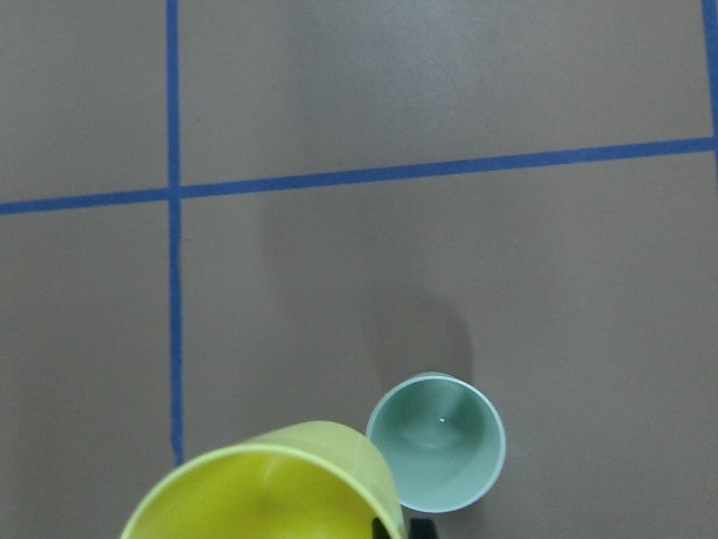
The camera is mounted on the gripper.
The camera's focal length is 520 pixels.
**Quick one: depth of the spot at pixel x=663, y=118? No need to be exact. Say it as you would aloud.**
thirty-seven centimetres

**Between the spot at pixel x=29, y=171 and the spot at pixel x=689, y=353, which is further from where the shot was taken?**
the spot at pixel x=29, y=171

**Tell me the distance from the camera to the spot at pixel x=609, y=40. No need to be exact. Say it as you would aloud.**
thirty-seven centimetres

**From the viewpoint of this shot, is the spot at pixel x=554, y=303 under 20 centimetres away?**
nope

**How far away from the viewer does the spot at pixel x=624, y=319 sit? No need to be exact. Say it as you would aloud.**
thirty-six centimetres

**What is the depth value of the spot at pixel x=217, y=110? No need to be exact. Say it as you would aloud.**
forty-one centimetres

